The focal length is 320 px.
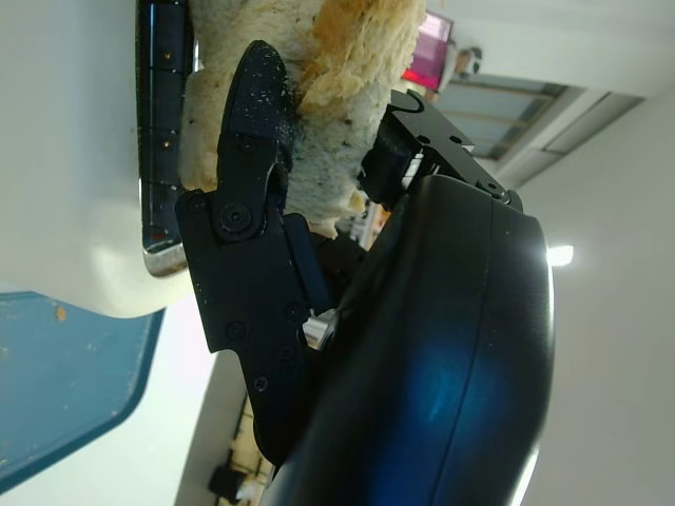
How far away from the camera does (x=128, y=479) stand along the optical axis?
0.408 metres

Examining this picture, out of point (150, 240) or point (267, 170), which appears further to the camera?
point (150, 240)

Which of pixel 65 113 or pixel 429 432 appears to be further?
pixel 65 113

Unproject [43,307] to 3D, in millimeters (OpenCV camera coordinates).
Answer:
(-226, 48, 249)

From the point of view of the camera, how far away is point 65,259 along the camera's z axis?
0.109 m

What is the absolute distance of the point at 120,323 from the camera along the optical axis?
1.092 feet

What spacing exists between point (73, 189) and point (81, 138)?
0.053ft

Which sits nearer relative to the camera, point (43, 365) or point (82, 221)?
point (82, 221)

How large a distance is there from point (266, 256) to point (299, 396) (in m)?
0.033

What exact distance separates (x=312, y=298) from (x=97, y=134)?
0.086 meters

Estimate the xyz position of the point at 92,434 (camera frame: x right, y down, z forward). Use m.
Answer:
(-0.243, 0.195, 0.324)

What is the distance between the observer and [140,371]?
380 mm

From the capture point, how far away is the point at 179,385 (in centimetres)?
47.8

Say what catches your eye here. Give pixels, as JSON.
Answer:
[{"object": "slice", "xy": [338, 63]}]

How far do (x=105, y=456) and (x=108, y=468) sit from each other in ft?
0.069

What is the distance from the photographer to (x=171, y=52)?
13.3 centimetres

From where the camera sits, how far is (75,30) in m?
0.087

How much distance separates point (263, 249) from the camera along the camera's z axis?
76 millimetres
